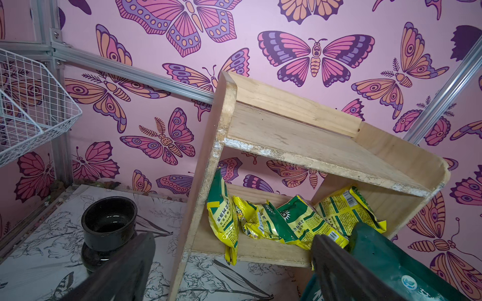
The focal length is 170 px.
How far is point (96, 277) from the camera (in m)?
0.064
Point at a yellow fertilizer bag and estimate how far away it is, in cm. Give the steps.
Pixel: (345, 209)
Edge pixels: (337, 229), (367, 203)
Apparent size = √((367 - 337)² + (229 - 203)²) = 40 px
True size ≈ 8.5 cm
Distance = focal length × true size / apparent size = 170 × 8.5 / 40 = 36.1 cm
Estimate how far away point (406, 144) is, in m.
0.337
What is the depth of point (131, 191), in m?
0.643
